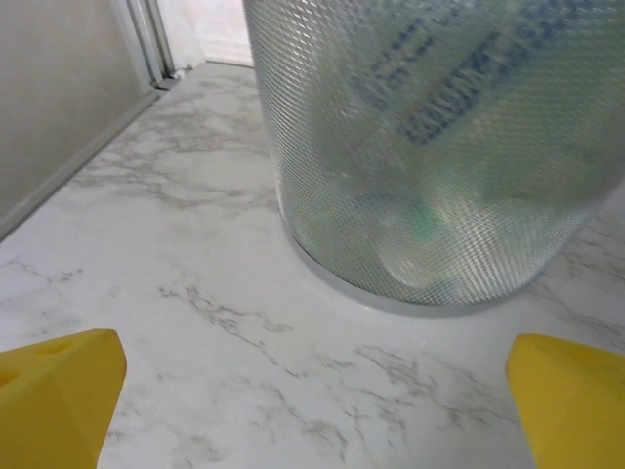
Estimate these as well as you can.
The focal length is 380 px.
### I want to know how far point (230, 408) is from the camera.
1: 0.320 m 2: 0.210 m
2

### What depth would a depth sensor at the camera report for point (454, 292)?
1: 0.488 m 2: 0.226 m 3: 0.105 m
2

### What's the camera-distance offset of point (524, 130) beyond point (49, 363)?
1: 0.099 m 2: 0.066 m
2

